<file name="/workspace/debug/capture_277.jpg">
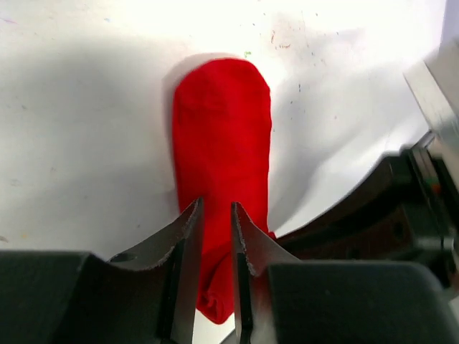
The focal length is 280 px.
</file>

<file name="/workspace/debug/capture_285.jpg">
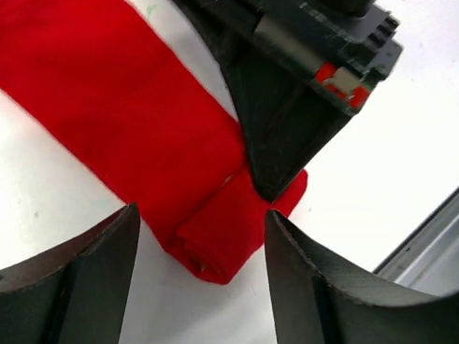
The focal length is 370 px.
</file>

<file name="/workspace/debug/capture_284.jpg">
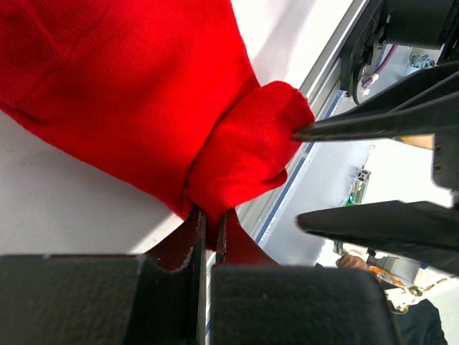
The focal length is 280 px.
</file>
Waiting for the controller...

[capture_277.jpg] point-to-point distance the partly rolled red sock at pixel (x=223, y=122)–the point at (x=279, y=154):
7.9 cm
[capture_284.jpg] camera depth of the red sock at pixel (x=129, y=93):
9.2 cm
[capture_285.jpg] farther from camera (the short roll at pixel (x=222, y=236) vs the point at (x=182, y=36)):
the point at (x=182, y=36)
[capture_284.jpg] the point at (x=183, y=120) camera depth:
11.5 cm
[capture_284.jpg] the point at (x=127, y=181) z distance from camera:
10.7 cm
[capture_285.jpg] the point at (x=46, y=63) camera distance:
17.5 cm
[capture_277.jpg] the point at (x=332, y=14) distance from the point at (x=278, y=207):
18.2 cm
